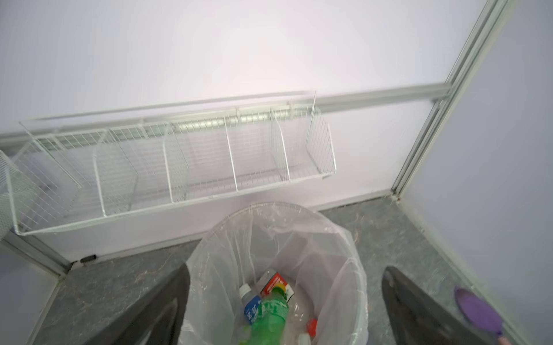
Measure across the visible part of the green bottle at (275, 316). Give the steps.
Physical size ≈ 6.3 cm
Endpoints: (258, 313), (285, 319)
Size in the image = √((285 − 258)² + (319 − 313)²) = 28 px
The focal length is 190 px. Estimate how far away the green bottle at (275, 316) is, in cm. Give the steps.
Depth = focal length × physical size ÷ size in the image = 190 × 6.3 ÷ 28 = 42.8 cm
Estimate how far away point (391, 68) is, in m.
0.507
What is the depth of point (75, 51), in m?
0.323
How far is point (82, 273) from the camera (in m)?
0.564
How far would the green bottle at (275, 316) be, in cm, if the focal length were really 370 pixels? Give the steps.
Depth = focal length × physical size ÷ size in the image = 370 × 6.3 ÷ 28 = 83.2 cm
